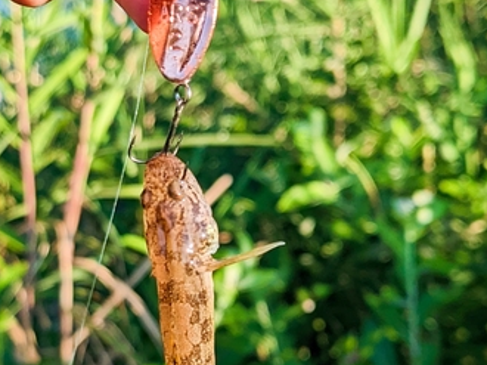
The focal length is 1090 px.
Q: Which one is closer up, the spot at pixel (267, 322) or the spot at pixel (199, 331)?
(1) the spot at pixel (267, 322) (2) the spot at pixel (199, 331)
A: 2
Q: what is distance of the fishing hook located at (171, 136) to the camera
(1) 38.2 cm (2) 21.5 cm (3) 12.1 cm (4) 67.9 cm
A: 2
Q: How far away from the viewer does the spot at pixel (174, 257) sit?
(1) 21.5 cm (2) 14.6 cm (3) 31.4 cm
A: 1
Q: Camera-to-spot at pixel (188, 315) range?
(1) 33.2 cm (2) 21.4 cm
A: 2
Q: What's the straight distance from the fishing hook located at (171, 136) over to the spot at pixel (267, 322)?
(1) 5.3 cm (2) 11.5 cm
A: 2
